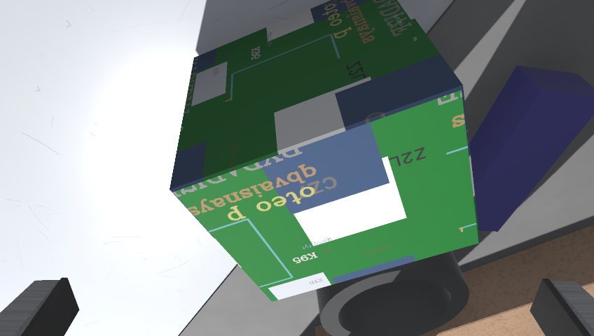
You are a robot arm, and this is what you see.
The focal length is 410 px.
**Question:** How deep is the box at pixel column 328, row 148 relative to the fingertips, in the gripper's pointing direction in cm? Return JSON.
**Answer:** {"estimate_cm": 4}

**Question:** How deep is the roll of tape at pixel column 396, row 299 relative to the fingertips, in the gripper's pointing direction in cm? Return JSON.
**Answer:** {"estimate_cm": 16}

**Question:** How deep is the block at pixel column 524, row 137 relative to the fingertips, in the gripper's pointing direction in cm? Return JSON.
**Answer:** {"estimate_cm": 12}

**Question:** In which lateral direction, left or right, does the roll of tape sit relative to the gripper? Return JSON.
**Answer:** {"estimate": "right"}

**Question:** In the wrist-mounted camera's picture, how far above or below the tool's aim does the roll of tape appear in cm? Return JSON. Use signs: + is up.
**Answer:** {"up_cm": -17}

